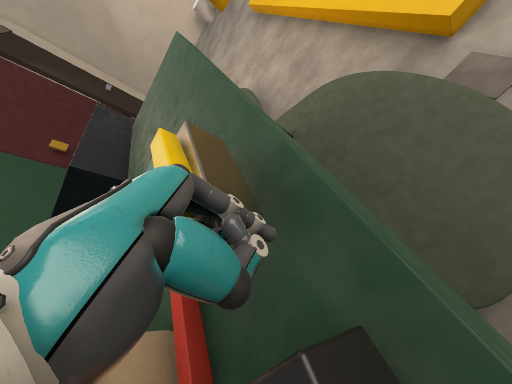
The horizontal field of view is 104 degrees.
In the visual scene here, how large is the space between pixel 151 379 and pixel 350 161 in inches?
41.31

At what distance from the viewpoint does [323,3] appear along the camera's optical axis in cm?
148.8

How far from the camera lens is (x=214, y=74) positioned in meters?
0.39

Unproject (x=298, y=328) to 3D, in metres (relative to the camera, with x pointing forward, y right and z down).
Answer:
(0.138, 0.029, 0.093)

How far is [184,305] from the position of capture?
0.21m

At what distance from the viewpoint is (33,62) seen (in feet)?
9.21

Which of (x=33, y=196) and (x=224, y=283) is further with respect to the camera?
(x=33, y=196)

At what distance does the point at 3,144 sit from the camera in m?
1.67

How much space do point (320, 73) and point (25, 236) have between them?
176.6 cm

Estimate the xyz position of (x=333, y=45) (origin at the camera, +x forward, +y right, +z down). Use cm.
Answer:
(146.5, 56.3, -106.4)

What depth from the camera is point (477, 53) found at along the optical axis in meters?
0.85

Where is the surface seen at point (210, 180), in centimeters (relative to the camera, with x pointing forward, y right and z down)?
(13.7, -3.1, -0.8)

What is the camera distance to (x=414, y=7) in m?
0.98

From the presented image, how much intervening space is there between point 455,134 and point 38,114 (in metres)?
3.42

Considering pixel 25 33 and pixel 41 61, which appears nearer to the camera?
pixel 41 61

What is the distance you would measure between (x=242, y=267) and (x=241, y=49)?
3146 millimetres

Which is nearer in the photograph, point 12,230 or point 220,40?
point 12,230

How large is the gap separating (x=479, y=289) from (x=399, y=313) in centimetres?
83.2

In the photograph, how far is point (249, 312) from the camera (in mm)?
171

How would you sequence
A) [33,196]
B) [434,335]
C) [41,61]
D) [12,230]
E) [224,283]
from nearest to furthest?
[224,283], [434,335], [12,230], [33,196], [41,61]

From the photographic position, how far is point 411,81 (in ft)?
3.02

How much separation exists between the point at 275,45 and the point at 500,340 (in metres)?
2.48

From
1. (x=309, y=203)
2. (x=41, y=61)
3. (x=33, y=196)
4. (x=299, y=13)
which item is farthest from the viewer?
(x=41, y=61)
